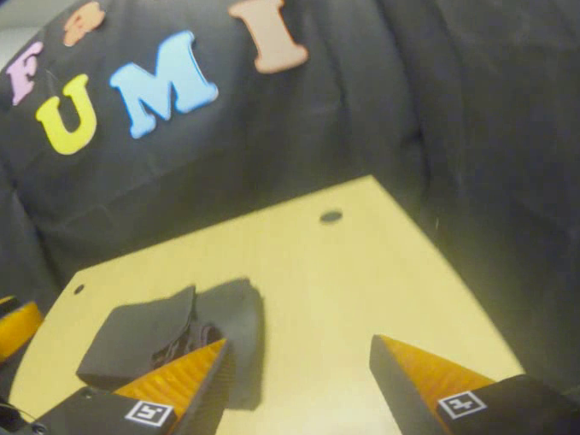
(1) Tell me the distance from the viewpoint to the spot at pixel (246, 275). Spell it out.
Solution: Fifty-one centimetres.
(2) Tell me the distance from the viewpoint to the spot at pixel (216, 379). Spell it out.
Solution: Ten centimetres.
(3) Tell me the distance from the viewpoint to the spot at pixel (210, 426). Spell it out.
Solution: Eight centimetres.
